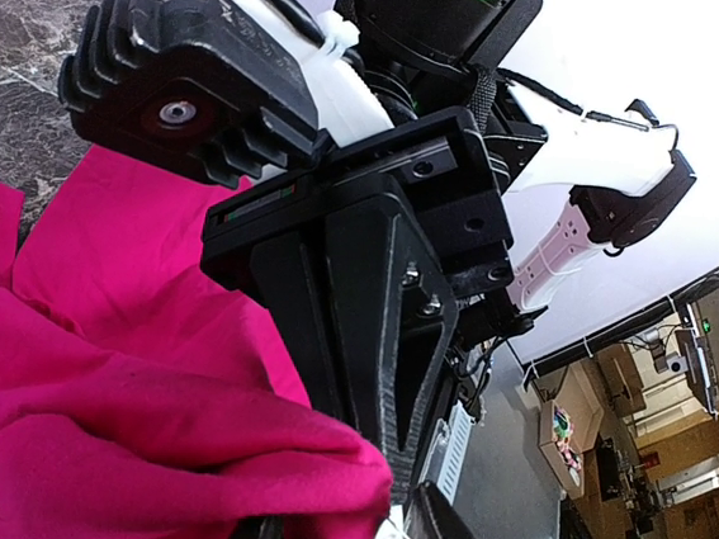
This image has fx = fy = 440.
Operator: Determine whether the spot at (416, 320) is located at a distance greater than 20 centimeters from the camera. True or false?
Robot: False.
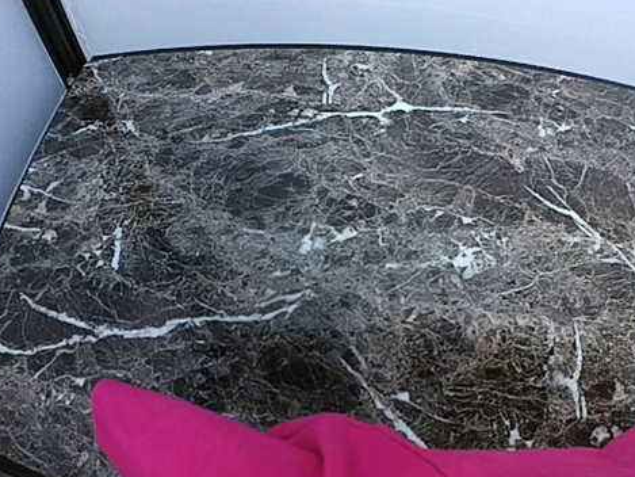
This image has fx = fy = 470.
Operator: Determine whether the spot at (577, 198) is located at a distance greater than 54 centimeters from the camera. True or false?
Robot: False.
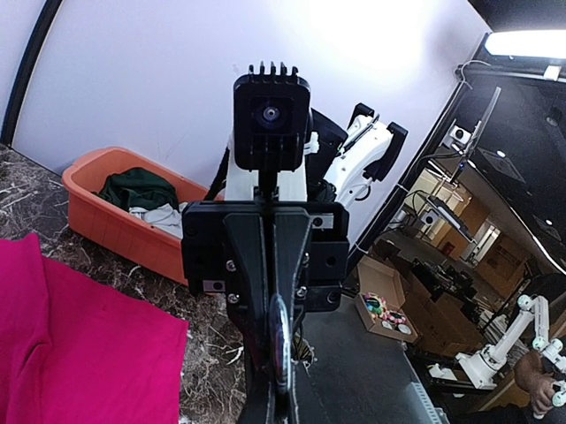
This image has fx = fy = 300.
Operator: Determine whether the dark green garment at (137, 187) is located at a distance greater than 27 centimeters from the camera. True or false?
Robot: True.
